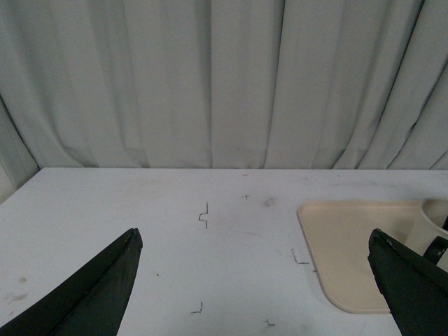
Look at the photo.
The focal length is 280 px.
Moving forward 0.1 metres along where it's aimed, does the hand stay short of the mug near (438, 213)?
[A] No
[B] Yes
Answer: [B] Yes
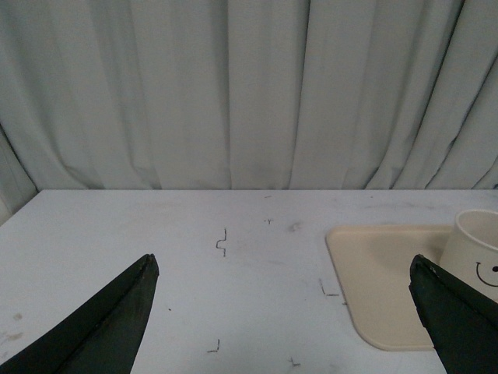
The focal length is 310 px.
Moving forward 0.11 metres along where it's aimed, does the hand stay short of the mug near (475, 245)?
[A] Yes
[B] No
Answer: [A] Yes
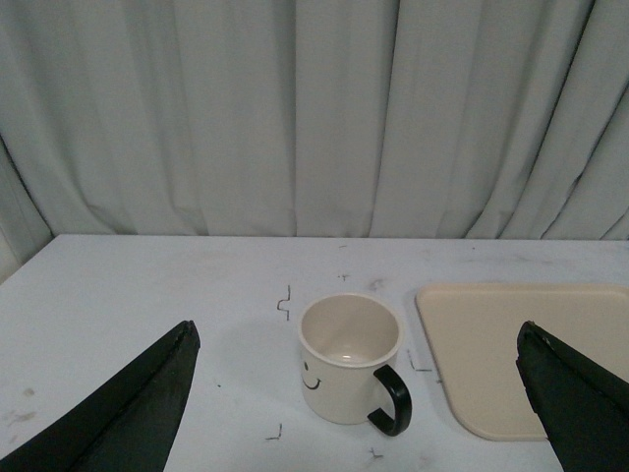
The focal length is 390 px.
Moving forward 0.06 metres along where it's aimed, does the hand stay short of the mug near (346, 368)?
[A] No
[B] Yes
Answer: [B] Yes
